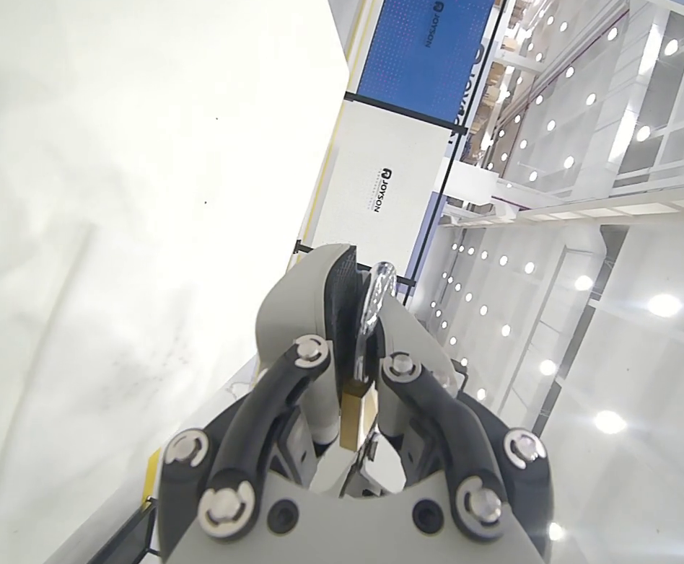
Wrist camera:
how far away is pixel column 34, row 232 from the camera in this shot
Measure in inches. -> 7.2 inches
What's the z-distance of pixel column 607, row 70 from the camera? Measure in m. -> 5.631 metres
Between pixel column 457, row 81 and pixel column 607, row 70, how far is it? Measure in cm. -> 516.7 centimetres
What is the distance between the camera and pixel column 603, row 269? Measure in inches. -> 219.6 inches
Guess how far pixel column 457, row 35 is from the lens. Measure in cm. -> 275.3 centimetres
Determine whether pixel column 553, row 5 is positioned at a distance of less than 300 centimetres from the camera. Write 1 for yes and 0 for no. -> 0
